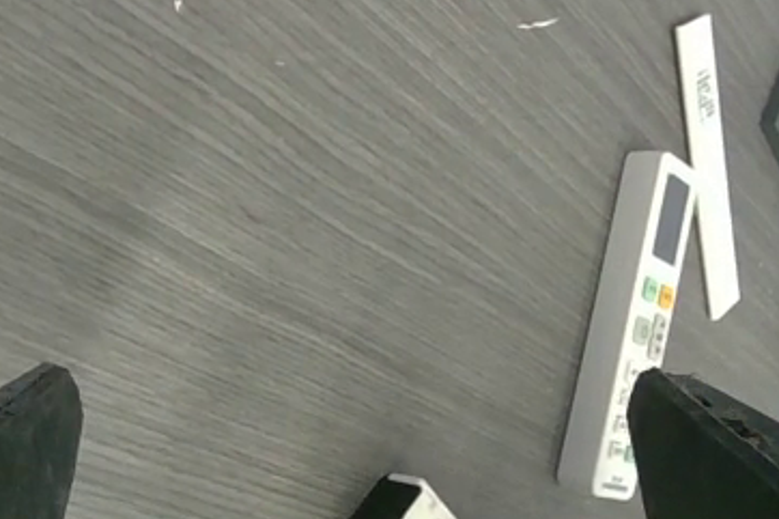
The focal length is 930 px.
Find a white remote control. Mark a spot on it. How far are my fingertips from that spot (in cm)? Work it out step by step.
Where the fingertips would meet: pixel (369, 390), depth ≈ 14.9 cm
White remote control: pixel (646, 246), depth ≈ 39.3 cm
Forward = object depth − fingertip depth = 39.3 − 14.9 = 24.4 cm
Right of the fingertips ≈ 11.2 cm
Down from the fingertips ≈ -3.1 cm
Distance = √(forward² + right² + down²) = √(24.4² + 11.2² + (-3.1)²) = 27.0 cm
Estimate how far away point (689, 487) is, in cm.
12.5
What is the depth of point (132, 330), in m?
0.247
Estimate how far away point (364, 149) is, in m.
0.300
